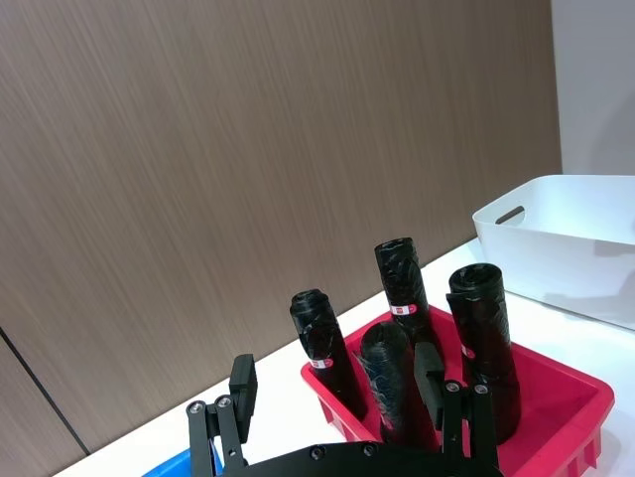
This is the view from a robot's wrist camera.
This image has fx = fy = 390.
Q1. depth of the spot at [158, 59]
(A) 75.0 cm (B) 47.6 cm
A1. B

Q2. For this image, determine the depth of the spot at [306, 413].
(A) 103.0 cm (B) 48.7 cm
A2. B

Q3. depth from camera for the spot at [398, 216]
(A) 133.3 cm (B) 68.4 cm
A3. B

Q4. So how far away from us is the spot at [75, 173] in this picture?
(A) 23.7 cm (B) 46.1 cm
A4. B

Q5. I'd like to know the distance between the spot at [306, 413] and the spot at [374, 409].
(A) 1.3 cm (B) 4.7 cm (C) 9.0 cm (D) 2.5 cm
A5. C

